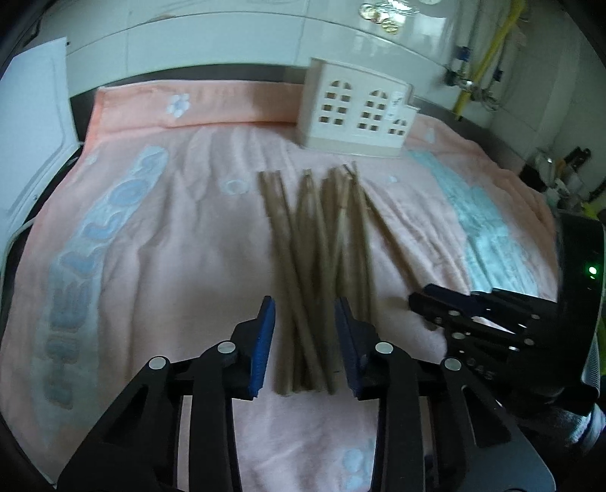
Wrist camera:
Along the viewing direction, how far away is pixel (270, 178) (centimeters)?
Looks like 26.4 centimeters.
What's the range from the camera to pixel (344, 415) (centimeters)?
I'd say 11.9 centimeters.
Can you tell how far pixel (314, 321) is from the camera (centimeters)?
It's 16.0 centimeters away.
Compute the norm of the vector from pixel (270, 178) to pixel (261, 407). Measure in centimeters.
23.1 centimeters
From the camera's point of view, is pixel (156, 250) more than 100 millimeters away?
Yes
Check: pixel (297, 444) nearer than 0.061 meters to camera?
No
